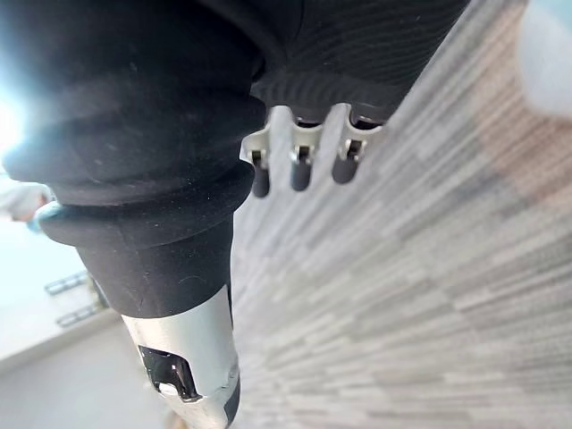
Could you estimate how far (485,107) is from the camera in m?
0.454

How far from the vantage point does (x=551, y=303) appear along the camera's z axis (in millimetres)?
469

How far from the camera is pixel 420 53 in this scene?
0.084 metres

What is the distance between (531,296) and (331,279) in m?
0.497

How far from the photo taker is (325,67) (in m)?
0.086

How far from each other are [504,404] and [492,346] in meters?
0.148

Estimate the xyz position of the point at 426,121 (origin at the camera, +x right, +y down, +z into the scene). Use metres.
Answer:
(0.280, -0.192, 0.530)

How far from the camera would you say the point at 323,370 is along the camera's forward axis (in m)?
1.087

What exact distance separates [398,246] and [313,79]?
2.124ft

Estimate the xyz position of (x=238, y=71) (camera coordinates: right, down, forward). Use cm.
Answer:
(-1.0, -3.4, 6.2)

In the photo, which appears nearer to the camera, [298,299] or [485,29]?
[485,29]

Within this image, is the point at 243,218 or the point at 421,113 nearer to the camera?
the point at 421,113

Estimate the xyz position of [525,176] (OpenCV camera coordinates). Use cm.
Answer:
(39.5, -7.2, 44.3)

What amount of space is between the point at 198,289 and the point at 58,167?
43 mm

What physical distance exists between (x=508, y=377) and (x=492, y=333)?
104 mm

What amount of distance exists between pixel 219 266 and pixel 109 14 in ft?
0.197

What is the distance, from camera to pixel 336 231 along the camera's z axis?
810 mm

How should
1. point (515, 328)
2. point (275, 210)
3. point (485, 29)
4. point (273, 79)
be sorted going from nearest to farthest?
point (273, 79) → point (485, 29) → point (515, 328) → point (275, 210)

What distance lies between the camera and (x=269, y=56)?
0.224 feet

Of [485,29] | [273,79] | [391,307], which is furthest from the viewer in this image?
[391,307]

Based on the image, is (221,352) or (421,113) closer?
(221,352)

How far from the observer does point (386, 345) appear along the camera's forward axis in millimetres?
803

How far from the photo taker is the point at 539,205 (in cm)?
44.1
